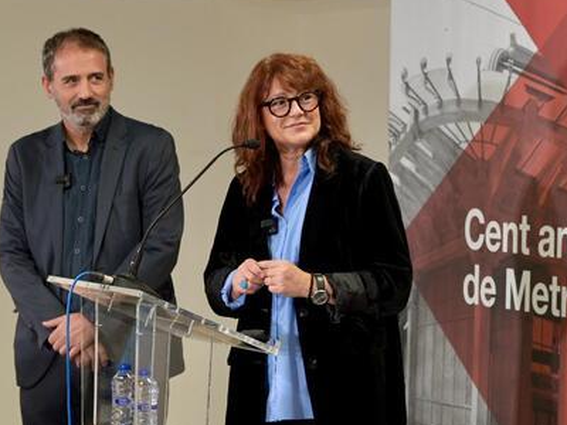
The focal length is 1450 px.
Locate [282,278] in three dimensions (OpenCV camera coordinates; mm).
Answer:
(-2, 144, 3155)

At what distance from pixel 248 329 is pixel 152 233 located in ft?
2.49

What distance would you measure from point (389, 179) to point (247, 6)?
12.1 feet

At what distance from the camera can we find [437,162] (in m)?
4.51

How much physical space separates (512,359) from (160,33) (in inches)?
124

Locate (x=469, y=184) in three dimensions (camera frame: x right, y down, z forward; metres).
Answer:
(0.56, -0.08, 4.37)

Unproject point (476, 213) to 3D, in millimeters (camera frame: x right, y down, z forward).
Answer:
(581, 2, 4337)

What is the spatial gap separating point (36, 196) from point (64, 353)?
48cm

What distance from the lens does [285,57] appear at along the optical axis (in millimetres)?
3395

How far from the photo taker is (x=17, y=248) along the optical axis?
13.6 ft

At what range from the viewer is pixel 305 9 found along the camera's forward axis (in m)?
6.93

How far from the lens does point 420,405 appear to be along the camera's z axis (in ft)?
15.1

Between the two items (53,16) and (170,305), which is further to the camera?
(53,16)

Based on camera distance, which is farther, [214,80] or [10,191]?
[214,80]

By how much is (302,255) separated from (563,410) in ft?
3.63

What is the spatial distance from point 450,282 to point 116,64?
9.16 ft

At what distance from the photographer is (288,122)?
3.35 metres

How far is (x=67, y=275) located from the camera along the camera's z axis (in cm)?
408

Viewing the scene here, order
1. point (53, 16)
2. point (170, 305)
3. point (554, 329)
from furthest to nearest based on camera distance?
point (53, 16), point (554, 329), point (170, 305)

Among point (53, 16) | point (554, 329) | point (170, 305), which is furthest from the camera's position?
point (53, 16)

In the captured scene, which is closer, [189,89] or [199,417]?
[199,417]

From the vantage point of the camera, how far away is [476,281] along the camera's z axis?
434 cm

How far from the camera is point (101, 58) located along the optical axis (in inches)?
160
